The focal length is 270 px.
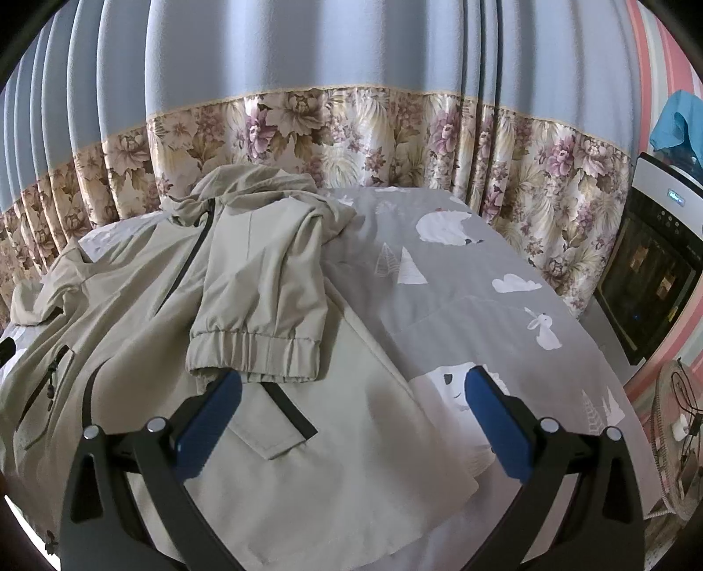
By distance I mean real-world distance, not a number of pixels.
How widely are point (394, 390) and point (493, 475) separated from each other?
3.77 inches

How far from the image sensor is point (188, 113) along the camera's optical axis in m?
0.460

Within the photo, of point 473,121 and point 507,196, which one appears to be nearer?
point 473,121

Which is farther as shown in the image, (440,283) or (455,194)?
(455,194)

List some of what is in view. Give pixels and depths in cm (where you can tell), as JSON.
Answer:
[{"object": "jacket", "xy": [145, 308], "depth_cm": 25.7}, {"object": "fan", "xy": [677, 431]}, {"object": "grey bedsheet", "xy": [483, 299], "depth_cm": 27.5}, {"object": "dark appliance", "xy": [650, 272]}]

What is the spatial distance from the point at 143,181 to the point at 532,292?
3.052 ft

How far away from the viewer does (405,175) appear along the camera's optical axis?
2.314 feet

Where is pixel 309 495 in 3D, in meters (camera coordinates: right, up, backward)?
(-0.025, -0.123, -0.126)

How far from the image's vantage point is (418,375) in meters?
0.200

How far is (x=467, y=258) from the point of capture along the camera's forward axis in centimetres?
34.4

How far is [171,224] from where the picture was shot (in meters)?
0.410

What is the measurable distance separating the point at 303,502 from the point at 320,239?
0.642 ft

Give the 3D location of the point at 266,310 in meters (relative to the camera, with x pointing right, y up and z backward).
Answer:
(-0.065, -0.016, -0.198)

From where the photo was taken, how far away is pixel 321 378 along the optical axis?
7.75 inches

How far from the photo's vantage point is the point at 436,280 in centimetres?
30.1

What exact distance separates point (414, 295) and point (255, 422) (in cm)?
19.4

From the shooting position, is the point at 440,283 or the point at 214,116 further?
the point at 214,116

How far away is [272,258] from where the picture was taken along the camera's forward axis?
20.5 centimetres
